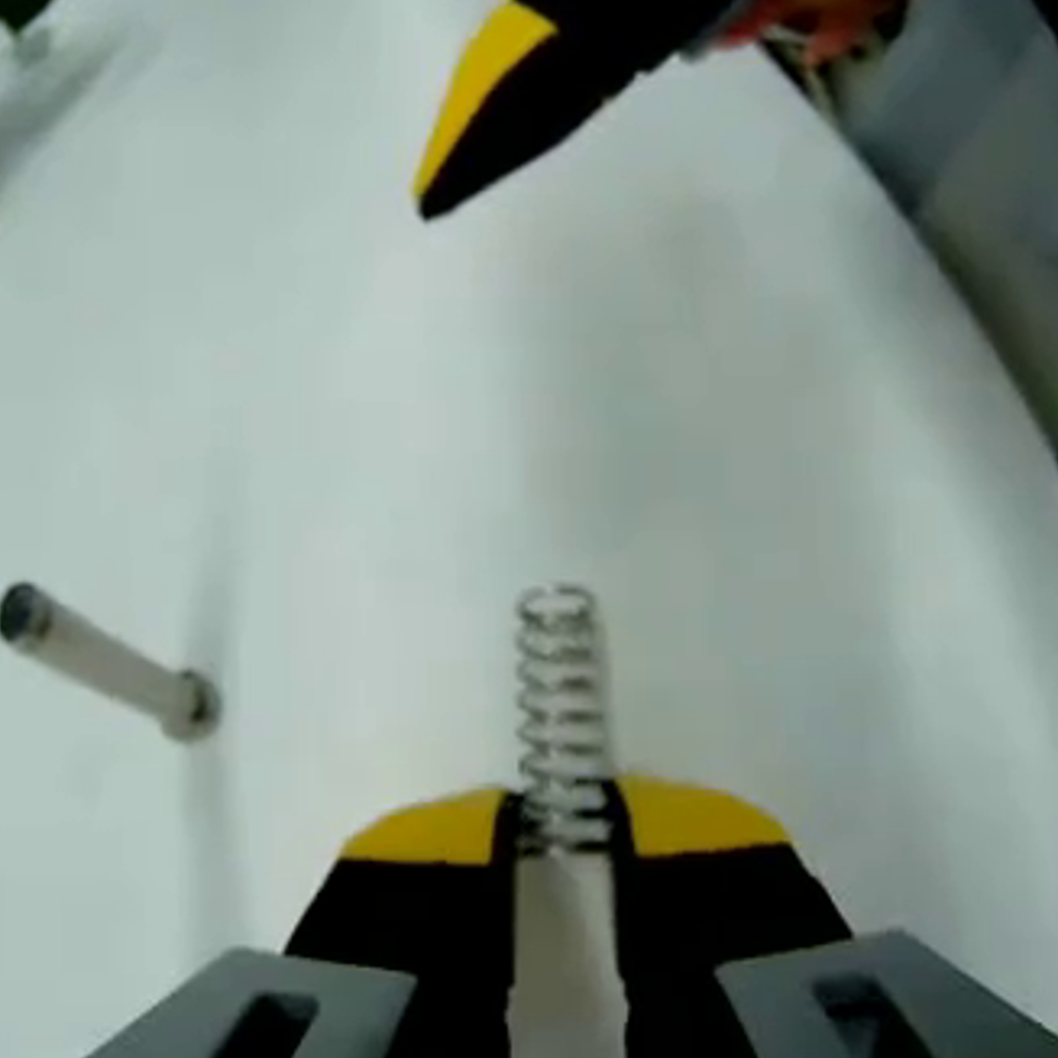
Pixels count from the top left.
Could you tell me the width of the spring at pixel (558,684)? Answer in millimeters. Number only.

18

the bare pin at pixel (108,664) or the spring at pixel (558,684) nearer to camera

bare pin

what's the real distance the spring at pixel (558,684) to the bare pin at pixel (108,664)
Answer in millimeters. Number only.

86

